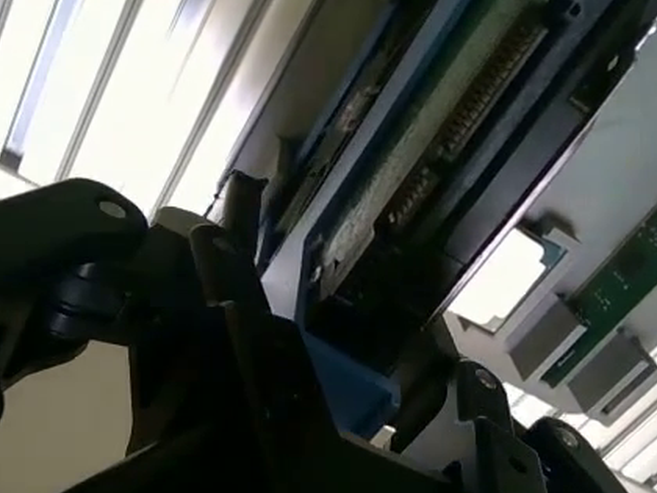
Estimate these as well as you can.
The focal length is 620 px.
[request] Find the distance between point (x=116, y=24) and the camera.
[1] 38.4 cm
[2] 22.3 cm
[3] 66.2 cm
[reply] [2]
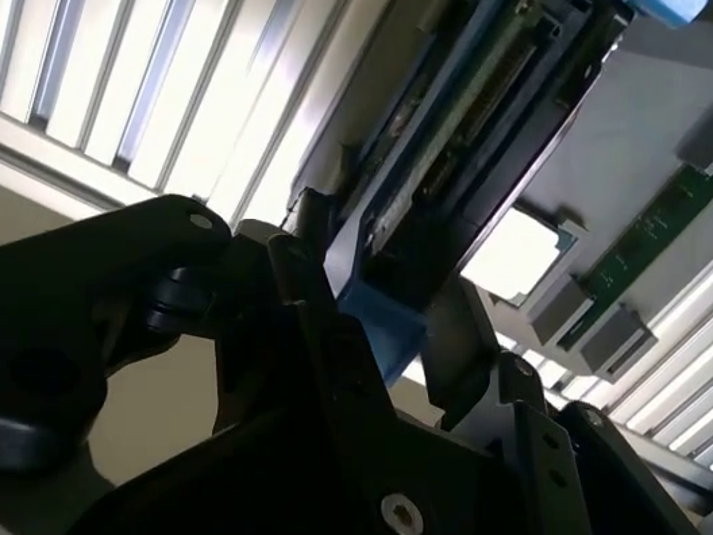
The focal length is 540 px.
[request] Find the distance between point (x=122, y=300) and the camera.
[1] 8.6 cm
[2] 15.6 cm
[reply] [1]
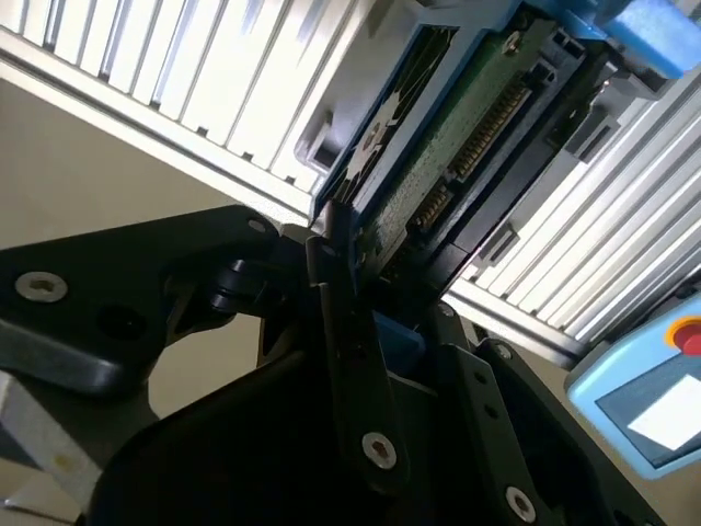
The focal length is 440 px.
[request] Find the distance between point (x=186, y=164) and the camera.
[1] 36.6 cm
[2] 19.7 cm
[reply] [1]
